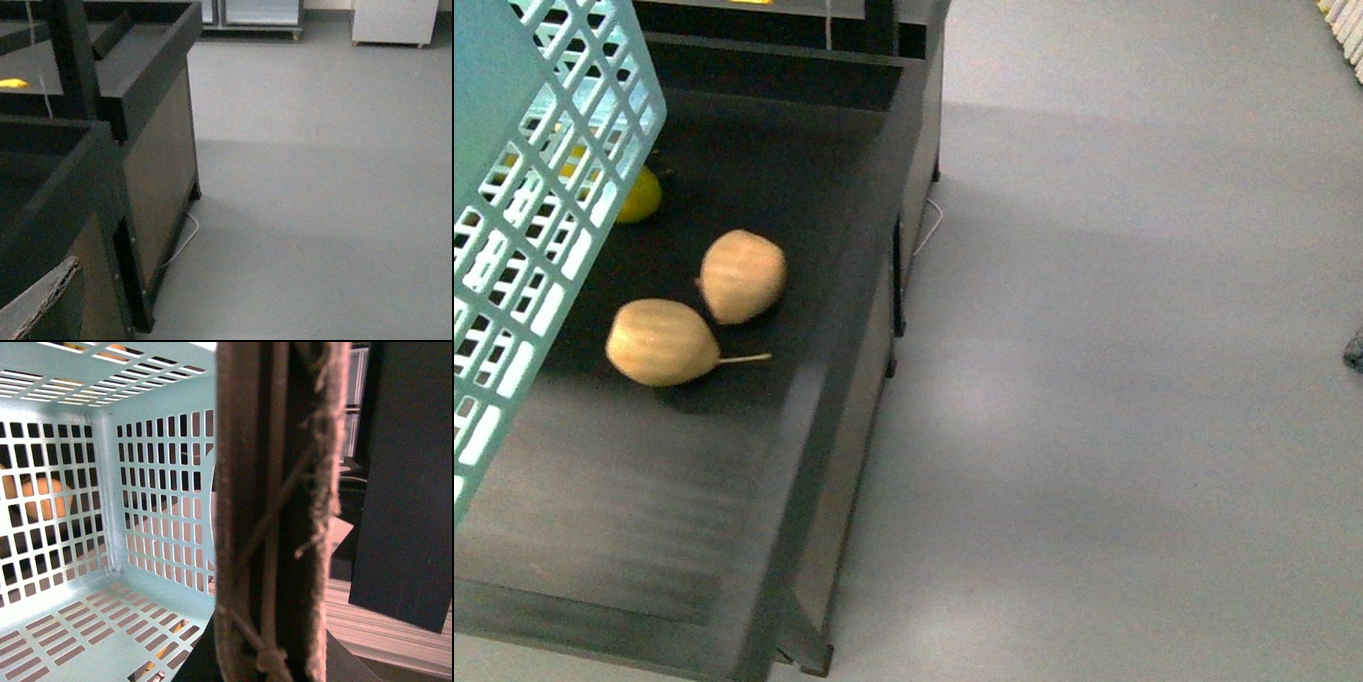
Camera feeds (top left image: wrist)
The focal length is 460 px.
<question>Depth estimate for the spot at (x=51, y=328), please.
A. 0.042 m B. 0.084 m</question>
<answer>B</answer>
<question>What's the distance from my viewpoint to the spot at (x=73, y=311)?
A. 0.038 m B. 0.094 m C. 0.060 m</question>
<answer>B</answer>
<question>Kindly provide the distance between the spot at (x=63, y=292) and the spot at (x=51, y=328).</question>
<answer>0.007 m</answer>
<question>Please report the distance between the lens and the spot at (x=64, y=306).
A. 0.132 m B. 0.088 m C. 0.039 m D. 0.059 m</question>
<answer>B</answer>
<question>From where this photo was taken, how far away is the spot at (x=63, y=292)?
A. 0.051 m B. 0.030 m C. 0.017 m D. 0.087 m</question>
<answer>D</answer>
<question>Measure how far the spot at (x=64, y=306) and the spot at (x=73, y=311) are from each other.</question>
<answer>0.006 m</answer>
